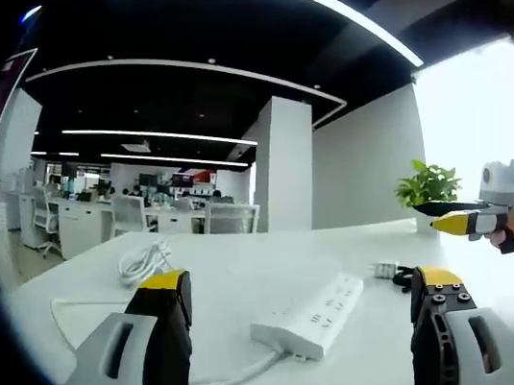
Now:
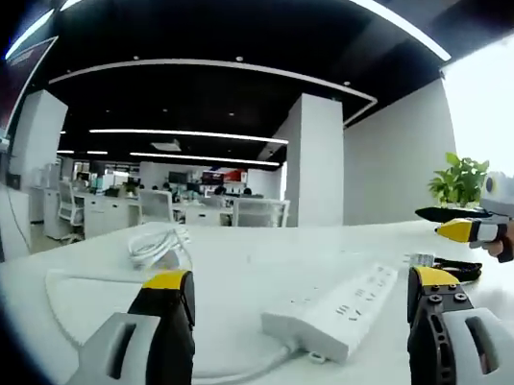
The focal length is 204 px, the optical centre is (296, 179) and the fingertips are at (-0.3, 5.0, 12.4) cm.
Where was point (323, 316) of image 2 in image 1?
[300, 324]
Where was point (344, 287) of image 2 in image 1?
[317, 297]
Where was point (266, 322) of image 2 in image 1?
[254, 331]
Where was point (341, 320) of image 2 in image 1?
[315, 327]
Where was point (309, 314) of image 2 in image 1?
[289, 323]
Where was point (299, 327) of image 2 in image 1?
[282, 334]
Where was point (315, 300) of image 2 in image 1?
[293, 310]
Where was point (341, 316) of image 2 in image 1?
[315, 324]
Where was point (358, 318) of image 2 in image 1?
[329, 325]
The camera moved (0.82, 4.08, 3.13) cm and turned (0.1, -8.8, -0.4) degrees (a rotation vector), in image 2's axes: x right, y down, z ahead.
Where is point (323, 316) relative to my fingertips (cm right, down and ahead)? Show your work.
Match in image 1: (300, 324)
Lens distortion: too large to triangulate
Estimated depth ≈ 14.7 cm
Right of the camera ≈ 2.3 cm
Down from the camera ≈ 11.9 cm
Offset = (right, down, depth) - fingertips = (2.3, 11.9, 14.7) - (-0.3, 5.0, 12.4) = (2.6, 6.9, 2.3) cm
Between the fingers? no
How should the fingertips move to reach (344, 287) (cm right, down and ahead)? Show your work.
Match in image 1: (317, 297)
Lens distortion: too large to triangulate
Estimated depth ≈ 21.3 cm
Right of the camera ≈ 5.7 cm
Down from the camera ≈ 12.8 cm
Offset = (right, down, depth) - fingertips = (5.7, 12.8, 21.3) - (-0.3, 5.0, 12.4) = (6.0, 7.8, 8.9) cm
Between the fingers? no
